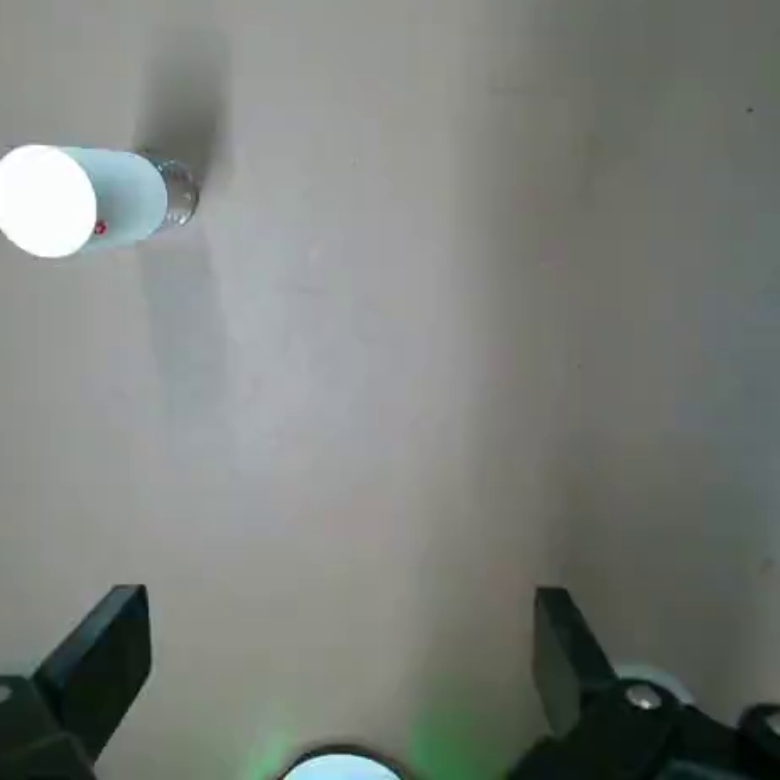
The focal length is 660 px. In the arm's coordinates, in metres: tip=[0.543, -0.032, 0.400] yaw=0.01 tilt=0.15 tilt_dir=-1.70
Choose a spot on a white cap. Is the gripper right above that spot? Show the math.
White cap: at (43, 196)
Spot straight below the gripper: (388, 314)
Gap right in the image ≈ -0.182 m
Gap up in the image ≈ 0.096 m
Image right, in the arm's axes = (cos(yaw), sin(yaw)) = (cos(0.01), sin(0.01)) = (1.000, 0.010)
Image up, in the arm's axes = (-sin(yaw), cos(yaw)) = (-0.010, 1.000)
Move = gap right × image right + gap up × image up = -0.182 × (1.000, 0.010) + 0.096 × (-0.010, 1.000) = (-0.183, 0.094) m
Goal = tip + move = (0.543, -0.032) + (-0.183, 0.094) = (0.360, 0.062) m
Length of the move = √((-0.183)² + 0.094²) = 0.206 m
Lined up (within 0.02 m)? 0.206 ≥ 0.02, so no
